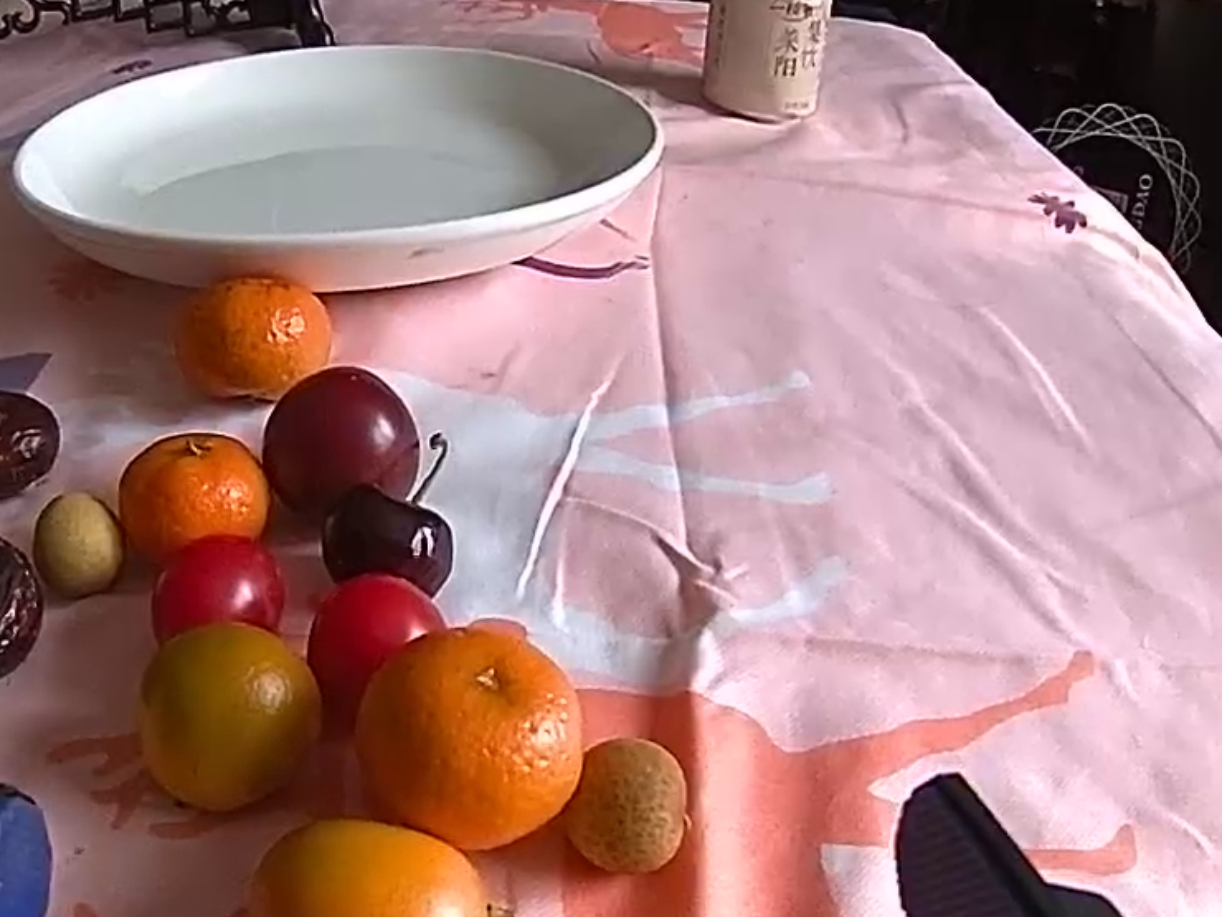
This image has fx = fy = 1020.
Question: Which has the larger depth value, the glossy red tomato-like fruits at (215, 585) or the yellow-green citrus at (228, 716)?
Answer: the glossy red tomato-like fruits

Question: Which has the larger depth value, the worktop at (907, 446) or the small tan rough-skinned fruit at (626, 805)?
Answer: the worktop

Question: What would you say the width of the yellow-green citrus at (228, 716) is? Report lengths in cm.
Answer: 4 cm

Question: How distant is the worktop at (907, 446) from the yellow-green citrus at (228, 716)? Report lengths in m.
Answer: 0.21 m

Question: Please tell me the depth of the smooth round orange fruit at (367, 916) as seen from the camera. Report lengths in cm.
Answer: 15 cm

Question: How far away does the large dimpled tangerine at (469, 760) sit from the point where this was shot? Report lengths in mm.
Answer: 166 mm

